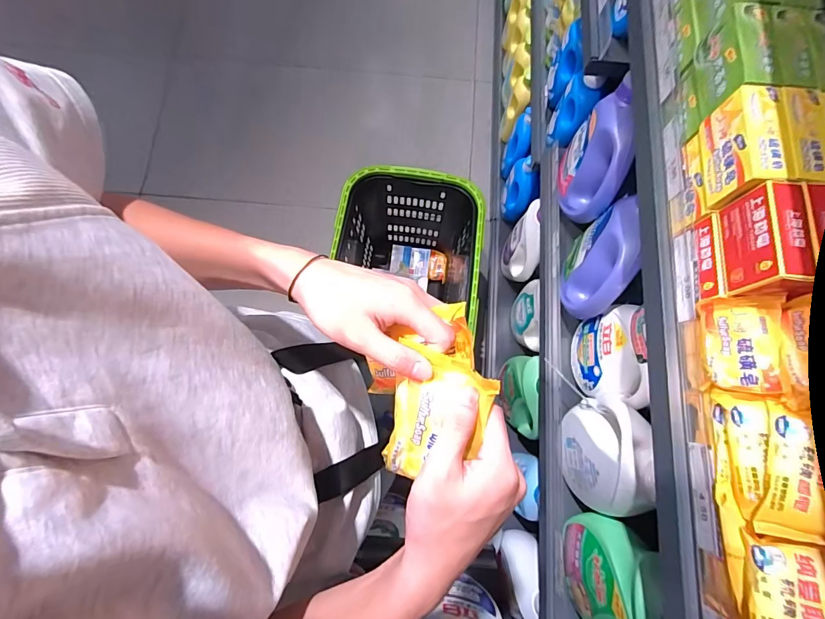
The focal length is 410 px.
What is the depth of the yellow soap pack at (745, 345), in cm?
40.2
